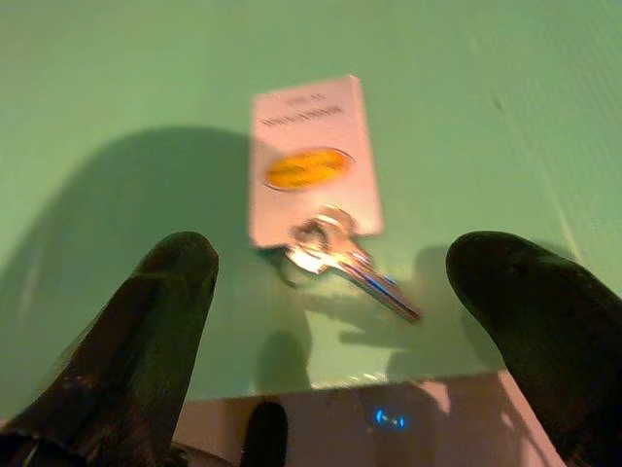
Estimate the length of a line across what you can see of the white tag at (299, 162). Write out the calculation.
True span: about 4.9 cm
Edges: (249, 169), (370, 153)
Span in the image = sqrt((370 - 249)^2 + (169 - 153)^2) = 122 px
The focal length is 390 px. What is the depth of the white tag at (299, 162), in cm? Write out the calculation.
Distance from the camera = focal length * true span / span in the image = 390 * 4.9 / 122 = 15.7 cm
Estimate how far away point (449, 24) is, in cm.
17.7
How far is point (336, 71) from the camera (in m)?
0.181
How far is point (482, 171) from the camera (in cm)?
13.9
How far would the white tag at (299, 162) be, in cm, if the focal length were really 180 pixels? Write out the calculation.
Distance from the camera = focal length * true span / span in the image = 180 * 4.9 / 122 = 7.2 cm
